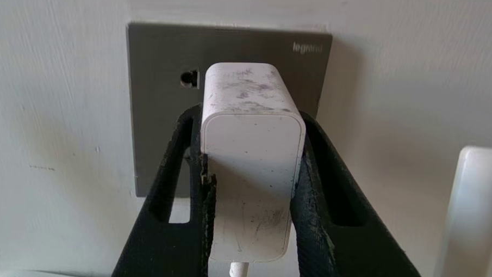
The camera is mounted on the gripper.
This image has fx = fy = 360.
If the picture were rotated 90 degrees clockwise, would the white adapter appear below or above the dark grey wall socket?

below

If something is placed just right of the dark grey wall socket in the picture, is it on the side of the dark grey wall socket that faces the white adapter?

yes

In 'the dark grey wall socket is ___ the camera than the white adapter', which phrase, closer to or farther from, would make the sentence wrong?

closer to

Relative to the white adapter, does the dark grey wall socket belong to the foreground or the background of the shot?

the background

